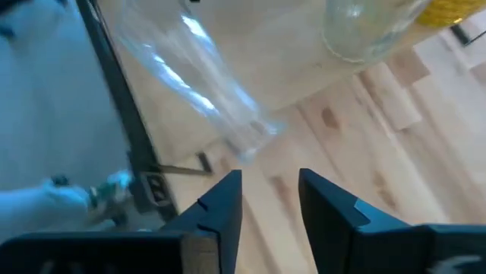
Tell me how to nudge the arm so it's aiming right at the yellow vase. A rough figure will do. Answer in a sentence.
Answer: You point straight at the yellow vase after moving 14 centimetres to the right and 8 centimetres up.
find the forward offset of the yellow vase from the fingertips along the approach axis
A rough figure will do. Answer in a sentence.
Answer: The yellow vase lies ahead of the gripper tips, along the gripper axis, by 12 centimetres.
